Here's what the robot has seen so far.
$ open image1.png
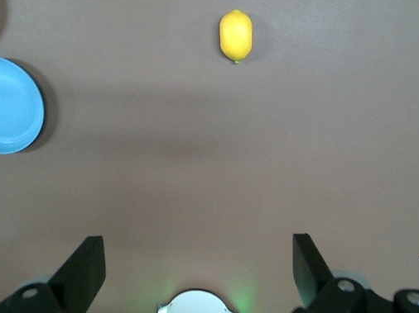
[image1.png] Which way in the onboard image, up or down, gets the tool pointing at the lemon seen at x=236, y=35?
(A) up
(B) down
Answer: A
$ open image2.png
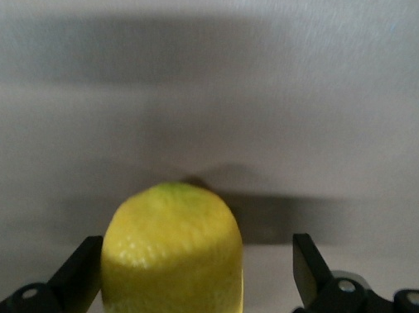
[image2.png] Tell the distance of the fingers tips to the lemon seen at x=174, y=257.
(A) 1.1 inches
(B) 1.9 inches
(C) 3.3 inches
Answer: B
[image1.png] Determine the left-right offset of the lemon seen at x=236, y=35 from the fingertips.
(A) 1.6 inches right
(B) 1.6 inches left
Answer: A
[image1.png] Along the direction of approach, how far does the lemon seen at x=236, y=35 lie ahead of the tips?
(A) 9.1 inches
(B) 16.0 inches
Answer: B
